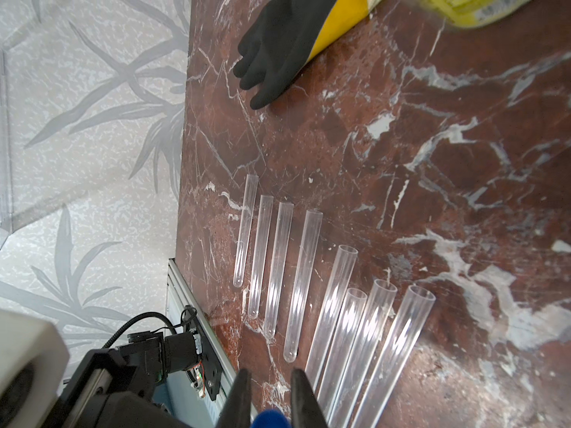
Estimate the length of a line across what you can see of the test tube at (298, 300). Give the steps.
True size ~ 15.9 cm
Endpoints: (288, 361), (315, 210)
Size in pixels = sqrt((315 - 288)**2 + (361 - 210)**2) = 153 px
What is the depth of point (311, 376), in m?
0.253
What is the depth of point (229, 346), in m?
0.418
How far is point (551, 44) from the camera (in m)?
0.117
